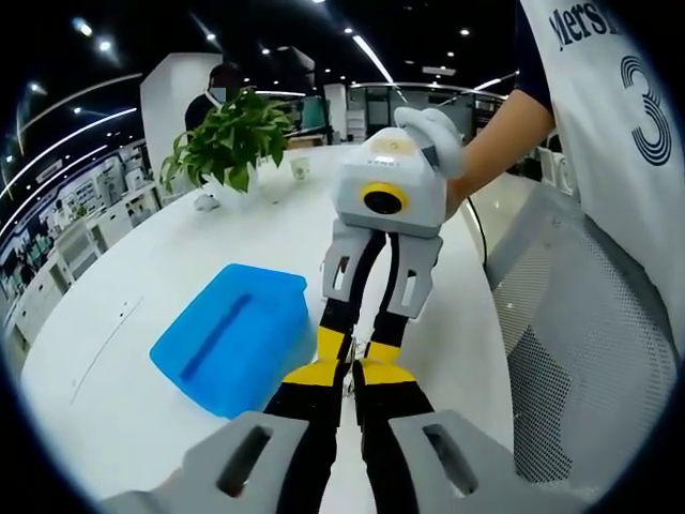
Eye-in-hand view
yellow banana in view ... no
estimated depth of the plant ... 0.414 m
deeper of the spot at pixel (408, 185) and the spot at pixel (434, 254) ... the spot at pixel (434, 254)
